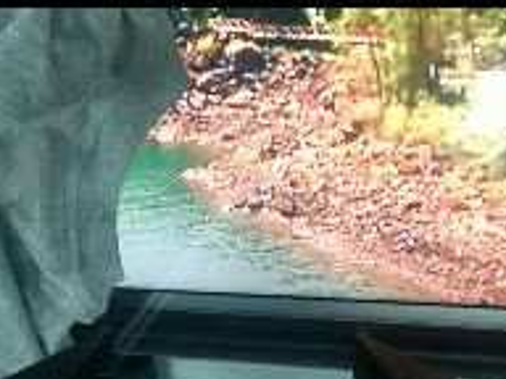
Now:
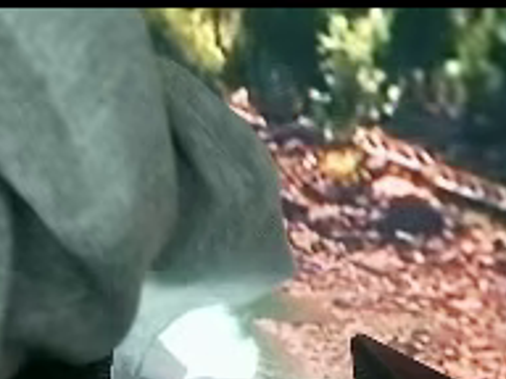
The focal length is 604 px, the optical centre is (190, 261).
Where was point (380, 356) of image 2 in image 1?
on the gripper
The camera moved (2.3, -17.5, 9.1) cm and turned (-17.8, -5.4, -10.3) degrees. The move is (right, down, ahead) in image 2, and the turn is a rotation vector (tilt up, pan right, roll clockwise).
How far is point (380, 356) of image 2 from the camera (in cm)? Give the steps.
Same point in image 1: it moves with the camera, so can't triangulate
Depth ~ 15.1 cm
